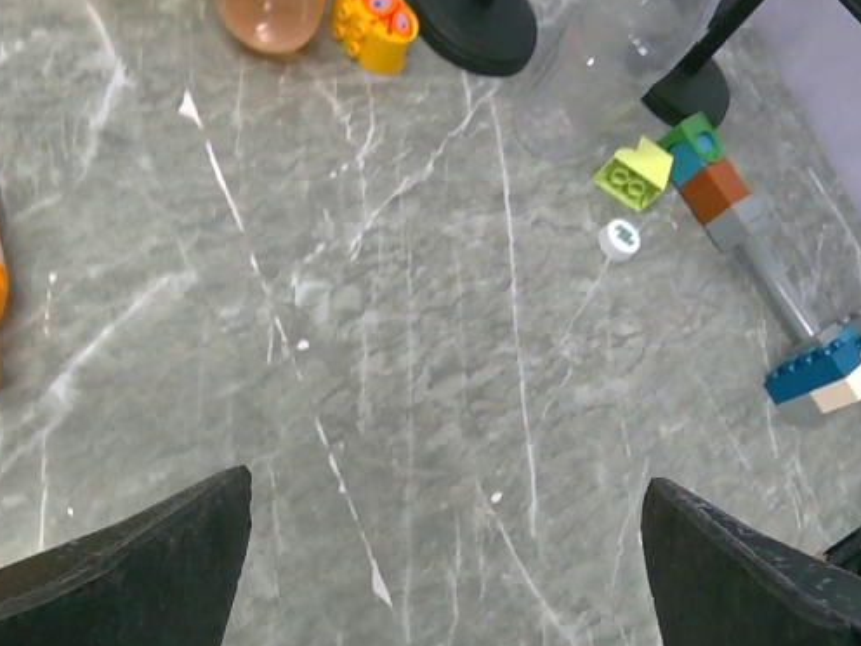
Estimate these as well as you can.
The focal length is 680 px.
Which way, right or left, should you tell someone standing in front of the camera and facing it to turn so the plastic bottle @ 273,19 is straight ahead? Answer: right
After the yellow-green block @ 636,176 and the plastic bottle @ 273,19 trade places, the yellow-green block @ 636,176 ends up on which side of where it started in the image, right or left? Answer: left
From the wrist camera's view, if the gripper slides right, is it moving toward or away from the white bottle cap @ 620,238? Answer: toward
If the camera had to dodge the yellow-green block @ 636,176, which way should it dodge, right or left? Answer: left
Does the left half of the photo contain more or less of the white bottle cap @ 620,238 than the right half? Answer: less
